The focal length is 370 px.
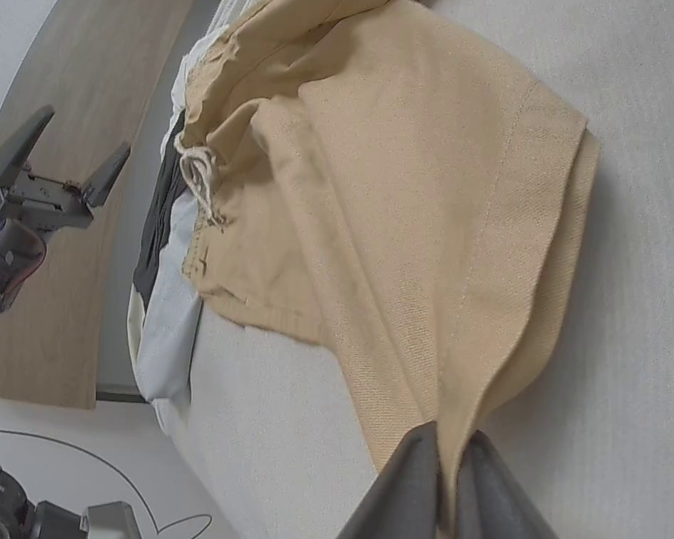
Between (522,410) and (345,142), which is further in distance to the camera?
(345,142)

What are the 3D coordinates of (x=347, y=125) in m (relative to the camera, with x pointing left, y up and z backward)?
(-0.003, 0.070, -0.177)

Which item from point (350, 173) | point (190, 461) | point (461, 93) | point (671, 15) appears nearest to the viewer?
point (671, 15)

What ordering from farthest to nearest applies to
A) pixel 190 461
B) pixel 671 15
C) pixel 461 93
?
pixel 190 461 → pixel 461 93 → pixel 671 15

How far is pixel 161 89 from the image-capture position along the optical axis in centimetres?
101.7

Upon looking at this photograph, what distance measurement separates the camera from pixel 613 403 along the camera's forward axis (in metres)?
0.080

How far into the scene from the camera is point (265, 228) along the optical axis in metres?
0.303

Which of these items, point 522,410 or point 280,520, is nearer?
point 522,410

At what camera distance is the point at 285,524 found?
224 millimetres

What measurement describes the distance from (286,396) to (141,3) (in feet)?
4.140

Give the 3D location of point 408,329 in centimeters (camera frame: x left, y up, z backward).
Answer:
(-2.4, -2.1, -12.7)

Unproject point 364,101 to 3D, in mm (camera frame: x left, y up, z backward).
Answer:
(-11, 83, -174)

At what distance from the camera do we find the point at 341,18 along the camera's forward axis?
7.87 inches

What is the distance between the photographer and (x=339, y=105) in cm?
18.7

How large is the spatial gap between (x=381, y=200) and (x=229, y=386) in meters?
0.246

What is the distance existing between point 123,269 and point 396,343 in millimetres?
989

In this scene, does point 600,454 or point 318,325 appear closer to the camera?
point 600,454

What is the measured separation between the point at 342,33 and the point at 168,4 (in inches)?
46.07

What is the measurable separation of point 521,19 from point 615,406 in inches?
5.90

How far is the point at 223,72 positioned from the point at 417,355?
10.33 inches

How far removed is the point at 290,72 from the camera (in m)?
0.235

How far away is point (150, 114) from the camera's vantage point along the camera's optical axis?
994 millimetres

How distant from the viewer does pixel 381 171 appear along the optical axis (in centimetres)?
15.3
